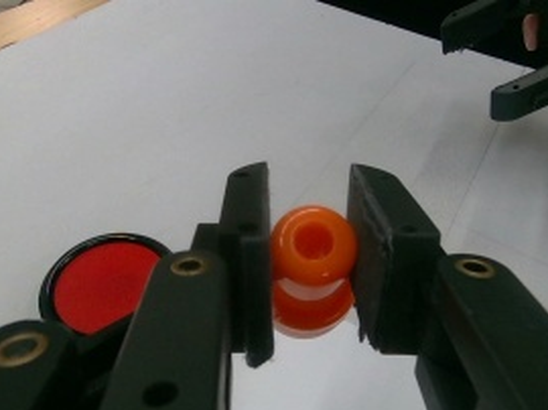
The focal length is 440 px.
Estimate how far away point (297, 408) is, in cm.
19.9
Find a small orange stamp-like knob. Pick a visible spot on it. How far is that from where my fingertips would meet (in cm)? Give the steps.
Where the fingertips would meet: at (297, 224), depth ≈ 10.8 cm
Small orange stamp-like knob: at (311, 242), depth ≈ 10.4 cm
Ahead = object depth - fingertip depth = 10.4 - 10.8 = -0.4 cm
Right of the fingertips ≈ 0.3 cm
Down from the fingertips ≈ 0.4 cm
Straight-line distance = √(ahead² + right² + down²) = √((-0.4)² + 0.3² + 0.4²) = 0.6 cm
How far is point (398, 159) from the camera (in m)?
0.319
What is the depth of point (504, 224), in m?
0.286
